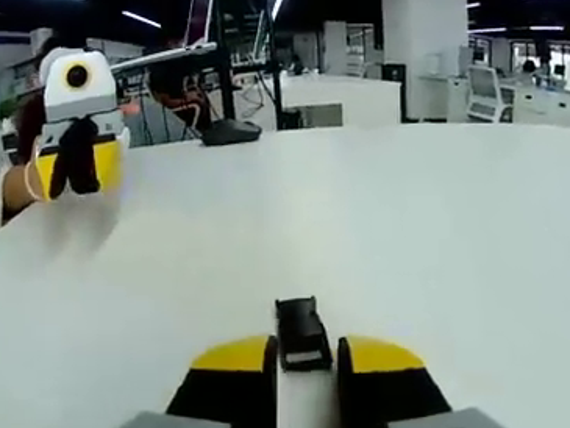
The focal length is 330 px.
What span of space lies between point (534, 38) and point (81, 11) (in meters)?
7.890

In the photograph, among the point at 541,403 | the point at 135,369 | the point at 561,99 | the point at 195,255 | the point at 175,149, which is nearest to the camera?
the point at 541,403

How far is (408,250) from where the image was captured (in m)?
0.193

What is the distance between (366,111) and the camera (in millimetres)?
1986

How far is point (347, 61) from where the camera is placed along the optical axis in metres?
5.381

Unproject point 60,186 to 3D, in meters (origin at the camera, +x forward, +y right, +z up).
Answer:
(0.207, -0.170, 0.018)

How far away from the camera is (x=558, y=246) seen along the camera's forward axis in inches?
6.62

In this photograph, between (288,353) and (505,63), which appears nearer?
(288,353)

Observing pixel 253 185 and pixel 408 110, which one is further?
pixel 408 110

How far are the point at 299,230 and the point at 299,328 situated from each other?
0.101 m

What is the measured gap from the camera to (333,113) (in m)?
2.000

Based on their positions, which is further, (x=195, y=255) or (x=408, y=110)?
(x=408, y=110)

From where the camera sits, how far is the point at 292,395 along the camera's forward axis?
11.0 centimetres

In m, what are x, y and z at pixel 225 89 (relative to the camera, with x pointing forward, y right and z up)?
(0.900, -0.176, 0.357)

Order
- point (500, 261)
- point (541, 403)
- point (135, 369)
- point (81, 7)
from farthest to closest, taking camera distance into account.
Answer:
1. point (81, 7)
2. point (500, 261)
3. point (135, 369)
4. point (541, 403)

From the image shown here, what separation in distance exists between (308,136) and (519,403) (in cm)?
47.8

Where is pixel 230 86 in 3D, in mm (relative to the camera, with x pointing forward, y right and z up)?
(902, -163, 367)

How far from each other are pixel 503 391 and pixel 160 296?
17.2 centimetres

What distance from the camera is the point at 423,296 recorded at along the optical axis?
153 millimetres

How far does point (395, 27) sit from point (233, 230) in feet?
17.359

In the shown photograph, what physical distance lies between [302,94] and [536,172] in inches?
71.93

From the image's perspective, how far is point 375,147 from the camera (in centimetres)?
43.1

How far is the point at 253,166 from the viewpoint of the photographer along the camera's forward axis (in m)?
0.388
